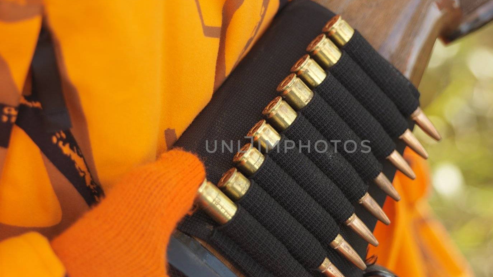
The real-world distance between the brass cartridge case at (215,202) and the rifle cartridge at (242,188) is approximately 19 mm.
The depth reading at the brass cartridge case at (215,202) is 403 mm.
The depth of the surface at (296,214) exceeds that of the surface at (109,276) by 65 mm.
